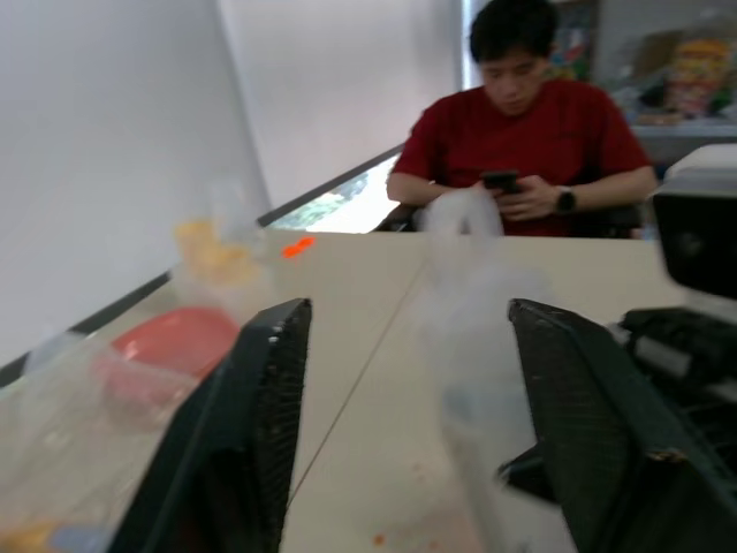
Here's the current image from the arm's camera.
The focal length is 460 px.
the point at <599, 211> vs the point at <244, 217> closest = The point at <244, 217>.
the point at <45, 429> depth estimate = 0.38 meters.
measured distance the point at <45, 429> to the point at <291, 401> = 0.41 meters.
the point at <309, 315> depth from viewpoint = 0.10 meters.
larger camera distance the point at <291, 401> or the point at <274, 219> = The point at <274, 219>.
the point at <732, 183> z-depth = 0.13 meters.
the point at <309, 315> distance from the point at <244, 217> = 0.63 meters.
